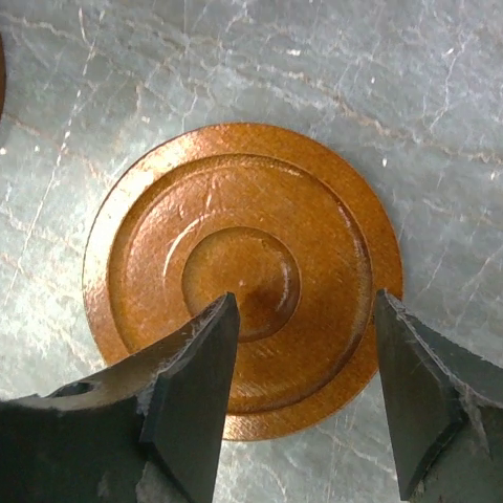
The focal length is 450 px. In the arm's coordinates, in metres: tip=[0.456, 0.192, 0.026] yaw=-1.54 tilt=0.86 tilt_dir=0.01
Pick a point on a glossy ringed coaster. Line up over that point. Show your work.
Glossy ringed coaster: pixel (239, 214)
Where the gripper would land: (304, 299)
Offset right in the picture ≈ -0.023 m
Offset up in the picture ≈ 0.030 m
Picture right, in the arm's axes = (cos(yaw), sin(yaw)) = (cos(-1.54), sin(-1.54)) = (0.031, -1.000)
Picture up, in the arm's axes = (-sin(yaw), cos(yaw)) = (1.000, 0.031)
Move = offset right · picture right + offset up · picture up = -0.023 · (0.031, -1.000) + 0.030 · (1.000, 0.031) = (0.029, 0.024) m
Target = tip + move = (0.456, 0.192) + (0.029, 0.024) = (0.485, 0.216) m
Distance to move = √(0.029² + 0.024²) = 0.038 m
Lined up already (within 0.02 m)? 0.038 ≥ 0.02, so no
